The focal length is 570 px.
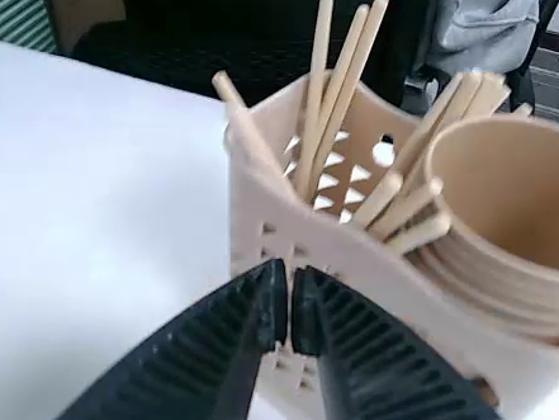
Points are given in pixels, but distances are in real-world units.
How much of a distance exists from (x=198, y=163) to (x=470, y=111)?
0.27m

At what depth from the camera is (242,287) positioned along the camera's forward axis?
12.4 centimetres

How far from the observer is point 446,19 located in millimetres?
668

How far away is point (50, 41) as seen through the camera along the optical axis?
1.21 meters

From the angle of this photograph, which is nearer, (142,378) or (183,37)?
(142,378)

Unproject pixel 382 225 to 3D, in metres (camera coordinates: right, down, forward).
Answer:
(0.035, 0.005, 0.192)

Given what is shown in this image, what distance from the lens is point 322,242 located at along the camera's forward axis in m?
0.20

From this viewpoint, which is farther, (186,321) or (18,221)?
(18,221)

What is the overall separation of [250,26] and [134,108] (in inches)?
13.71

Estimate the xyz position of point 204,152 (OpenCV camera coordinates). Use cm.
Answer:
(-5.6, -4.3, 43.7)

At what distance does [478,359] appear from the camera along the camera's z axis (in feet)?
0.58

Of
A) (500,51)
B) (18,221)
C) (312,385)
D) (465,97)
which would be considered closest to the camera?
(465,97)

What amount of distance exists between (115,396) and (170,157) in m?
0.35

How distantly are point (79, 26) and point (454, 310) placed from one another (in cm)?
118.8

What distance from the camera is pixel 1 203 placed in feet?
1.26

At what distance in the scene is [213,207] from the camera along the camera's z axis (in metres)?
0.40

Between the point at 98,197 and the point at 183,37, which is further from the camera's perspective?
the point at 183,37

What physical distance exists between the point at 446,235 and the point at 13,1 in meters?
1.13

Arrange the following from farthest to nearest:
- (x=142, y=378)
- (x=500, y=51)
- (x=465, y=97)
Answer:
1. (x=500, y=51)
2. (x=465, y=97)
3. (x=142, y=378)

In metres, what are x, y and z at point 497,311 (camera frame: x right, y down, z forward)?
(0.064, 0.030, 0.164)

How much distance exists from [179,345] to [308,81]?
158mm

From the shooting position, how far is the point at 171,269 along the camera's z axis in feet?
1.19

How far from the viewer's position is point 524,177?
0.686 feet
